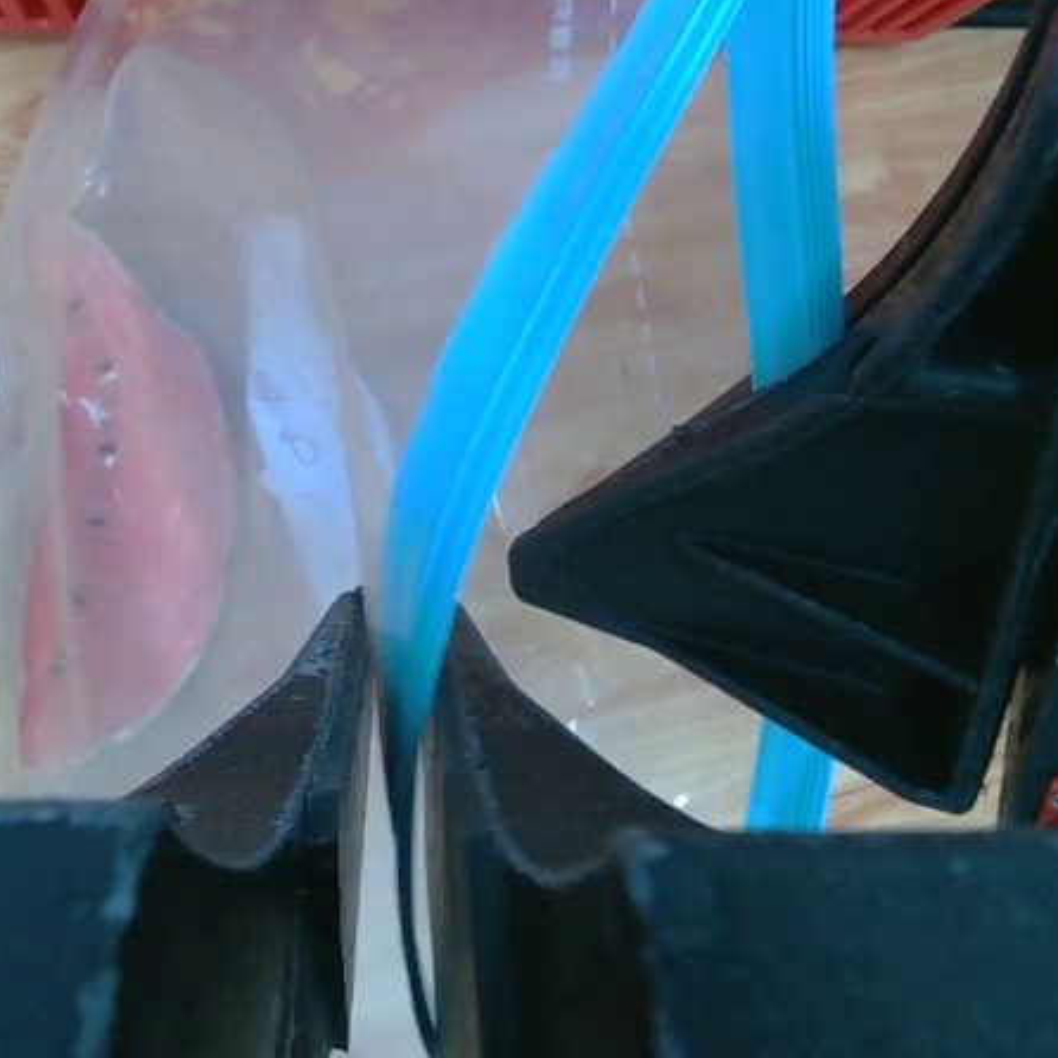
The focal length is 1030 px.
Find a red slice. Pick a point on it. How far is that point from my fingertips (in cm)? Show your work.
Where the fingertips would meet: at (398, 618), depth: about 14.9 cm
Red slice: at (134, 534), depth: about 32.4 cm
Forward = object depth - fingertip depth = 32.4 - 14.9 = 17.5 cm
Right of the fingertips: about -8.5 cm
Down from the fingertips: about -0.6 cm
Distance = sqrt(forward^2 + right^2 + down^2) = sqrt(17.5^2 + (-8.5)^2 + (-0.6)^2) = 19.5 cm
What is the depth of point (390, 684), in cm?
12.7
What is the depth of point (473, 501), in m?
0.122
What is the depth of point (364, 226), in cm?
36.1
